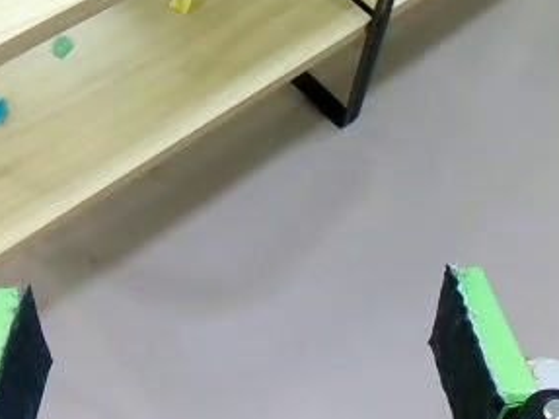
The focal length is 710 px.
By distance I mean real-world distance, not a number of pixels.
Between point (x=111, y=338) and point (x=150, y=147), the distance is 19 cm.
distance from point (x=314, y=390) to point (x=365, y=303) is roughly 9 cm
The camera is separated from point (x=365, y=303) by 64 cm.
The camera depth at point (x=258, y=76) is 54 cm.
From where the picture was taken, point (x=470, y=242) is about 67 cm away.
